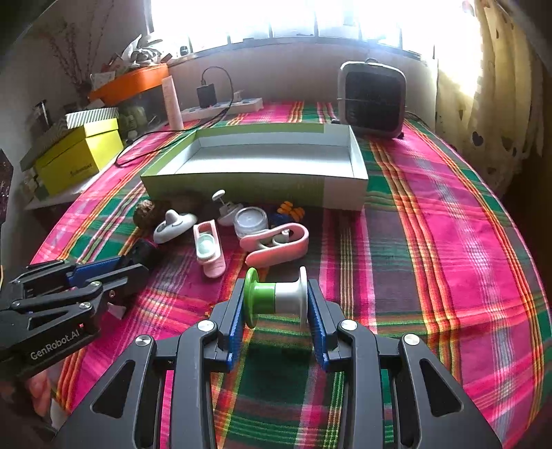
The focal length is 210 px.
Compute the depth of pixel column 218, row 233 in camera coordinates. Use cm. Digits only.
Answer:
18.1
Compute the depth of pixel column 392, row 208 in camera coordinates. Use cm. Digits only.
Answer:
18.5
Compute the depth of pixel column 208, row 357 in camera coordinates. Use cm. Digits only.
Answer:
6.4
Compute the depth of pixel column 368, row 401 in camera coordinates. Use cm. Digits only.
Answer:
4.0
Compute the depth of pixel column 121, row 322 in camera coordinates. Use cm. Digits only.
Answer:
12.3
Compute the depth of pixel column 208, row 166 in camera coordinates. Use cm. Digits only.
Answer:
27.0
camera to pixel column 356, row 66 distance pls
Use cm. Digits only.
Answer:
24.3
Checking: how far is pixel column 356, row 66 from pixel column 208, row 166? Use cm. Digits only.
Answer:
28.4
